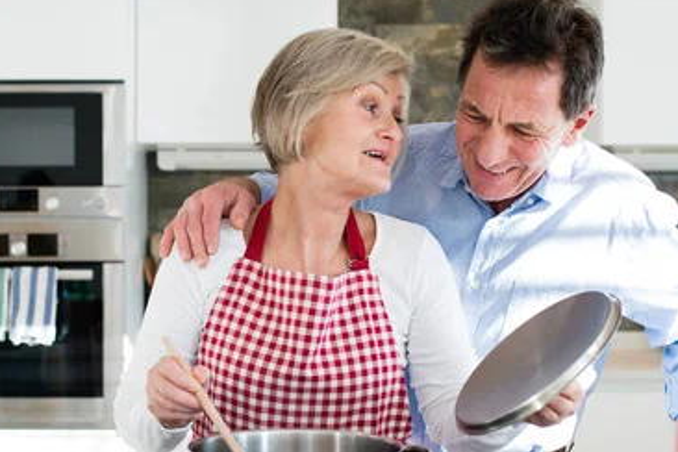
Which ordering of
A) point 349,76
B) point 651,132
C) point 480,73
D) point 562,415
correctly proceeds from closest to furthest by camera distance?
point 562,415, point 349,76, point 480,73, point 651,132

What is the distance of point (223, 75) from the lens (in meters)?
3.30

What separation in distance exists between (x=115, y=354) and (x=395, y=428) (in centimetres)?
178

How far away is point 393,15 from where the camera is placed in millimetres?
3839

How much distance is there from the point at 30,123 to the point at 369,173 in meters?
1.90

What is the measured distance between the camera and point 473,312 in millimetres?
1998

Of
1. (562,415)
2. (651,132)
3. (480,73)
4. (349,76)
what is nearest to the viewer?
(562,415)

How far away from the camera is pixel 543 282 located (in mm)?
2001

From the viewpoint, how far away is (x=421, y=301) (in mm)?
1602

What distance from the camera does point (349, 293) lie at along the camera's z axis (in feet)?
5.13

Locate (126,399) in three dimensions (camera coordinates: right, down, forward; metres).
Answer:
(-0.30, 0.25, 1.48)

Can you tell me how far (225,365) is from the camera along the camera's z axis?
1540 mm

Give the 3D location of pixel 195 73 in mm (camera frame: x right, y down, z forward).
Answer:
(-452, -481, 3294)

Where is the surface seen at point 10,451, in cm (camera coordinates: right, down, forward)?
(-100, 69, 311)

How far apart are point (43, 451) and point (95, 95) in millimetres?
1099

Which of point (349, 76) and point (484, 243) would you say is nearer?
point (349, 76)

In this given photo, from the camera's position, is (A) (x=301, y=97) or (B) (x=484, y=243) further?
(B) (x=484, y=243)

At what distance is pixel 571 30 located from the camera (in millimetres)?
1819

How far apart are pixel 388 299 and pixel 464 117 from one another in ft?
1.43

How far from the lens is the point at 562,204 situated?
2.05 m

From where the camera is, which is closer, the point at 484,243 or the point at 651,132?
the point at 484,243

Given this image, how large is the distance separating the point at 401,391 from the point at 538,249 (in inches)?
22.3

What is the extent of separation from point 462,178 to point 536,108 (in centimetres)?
24
